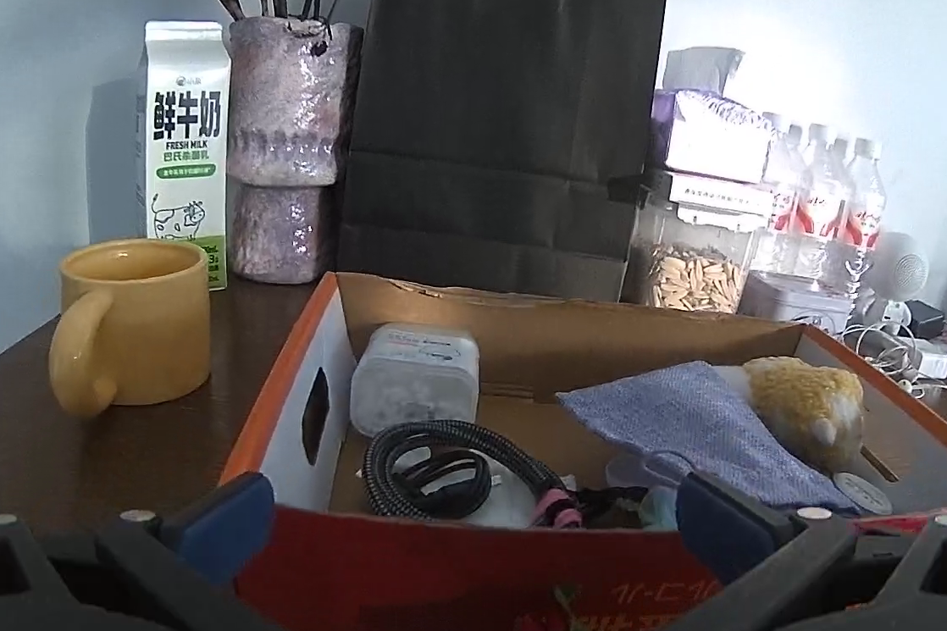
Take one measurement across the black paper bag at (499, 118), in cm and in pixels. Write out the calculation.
Actual span ≈ 25.1 cm
Opposite edges: (357, 98), (648, 139)
Span in pixels = sqrt((648 - 357)^2 + (139 - 98)^2) = 294 px
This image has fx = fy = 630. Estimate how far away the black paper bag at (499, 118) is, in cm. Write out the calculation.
Distance = focal length * actual span / span in pixels = 630 * 25.1 / 294 = 53.8 cm
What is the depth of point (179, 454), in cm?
29.4
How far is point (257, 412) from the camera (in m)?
0.207
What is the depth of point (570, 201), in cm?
53.7
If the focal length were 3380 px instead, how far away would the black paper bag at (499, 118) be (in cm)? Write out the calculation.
Distance = focal length * actual span / span in pixels = 3380 * 25.1 / 294 = 288.6 cm
